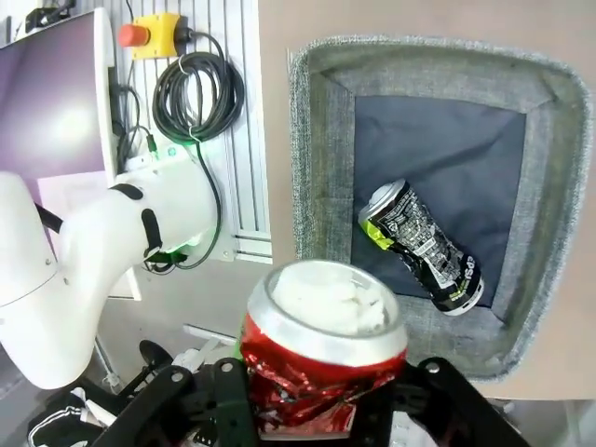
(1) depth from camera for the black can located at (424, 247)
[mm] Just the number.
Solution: 275
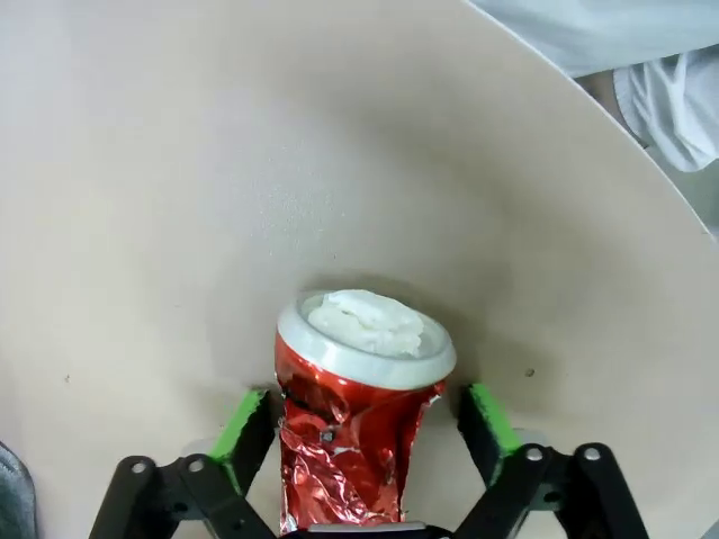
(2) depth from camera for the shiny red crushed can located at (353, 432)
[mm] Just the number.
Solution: 104
